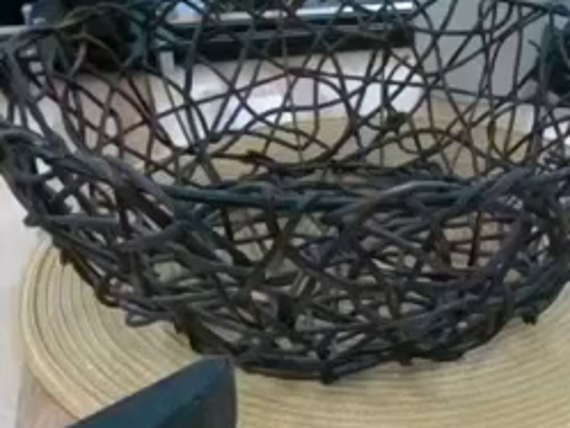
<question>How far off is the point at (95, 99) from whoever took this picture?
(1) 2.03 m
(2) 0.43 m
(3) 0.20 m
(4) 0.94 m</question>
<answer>2</answer>
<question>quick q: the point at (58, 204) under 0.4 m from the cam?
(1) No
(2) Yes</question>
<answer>2</answer>
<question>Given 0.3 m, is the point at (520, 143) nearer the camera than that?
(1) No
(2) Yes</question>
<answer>1</answer>
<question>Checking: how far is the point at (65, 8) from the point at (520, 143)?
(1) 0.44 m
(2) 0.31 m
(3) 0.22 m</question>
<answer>1</answer>
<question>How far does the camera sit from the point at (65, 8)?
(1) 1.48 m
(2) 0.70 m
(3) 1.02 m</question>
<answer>2</answer>
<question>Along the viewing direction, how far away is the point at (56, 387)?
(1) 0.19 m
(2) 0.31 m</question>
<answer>2</answer>
